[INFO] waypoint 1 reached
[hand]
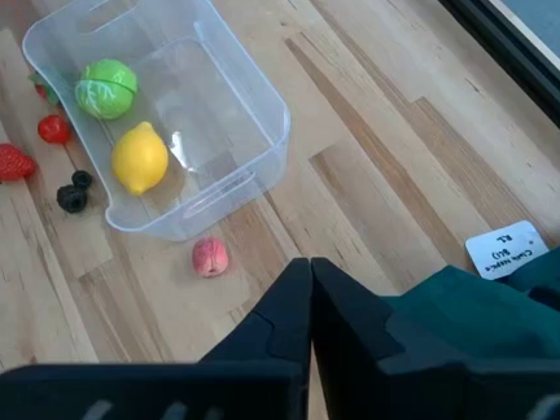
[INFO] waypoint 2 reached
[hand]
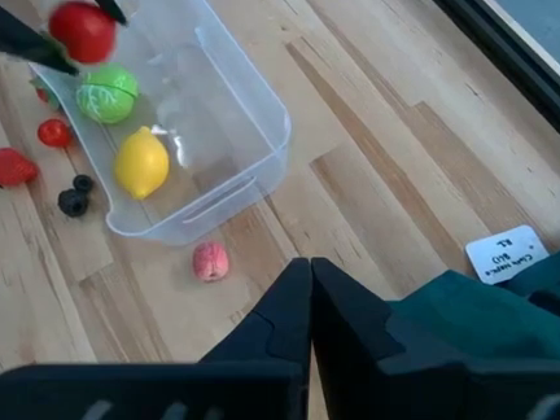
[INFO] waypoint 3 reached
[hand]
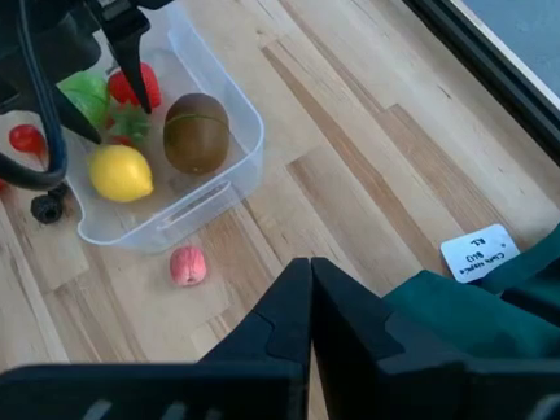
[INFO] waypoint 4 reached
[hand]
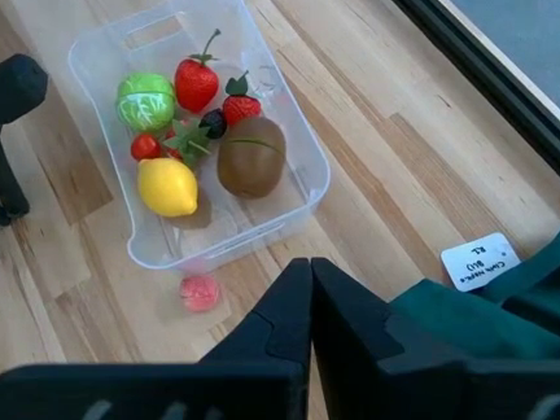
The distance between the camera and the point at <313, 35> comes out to 418 mm.
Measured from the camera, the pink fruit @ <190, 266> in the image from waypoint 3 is 326 mm away.
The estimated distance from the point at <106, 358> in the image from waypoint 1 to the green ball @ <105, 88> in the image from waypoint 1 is 222 mm.
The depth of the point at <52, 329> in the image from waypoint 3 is 329 mm.
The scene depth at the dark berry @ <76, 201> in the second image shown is 355 mm.
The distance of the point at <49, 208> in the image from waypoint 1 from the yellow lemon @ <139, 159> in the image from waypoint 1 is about 103 mm.
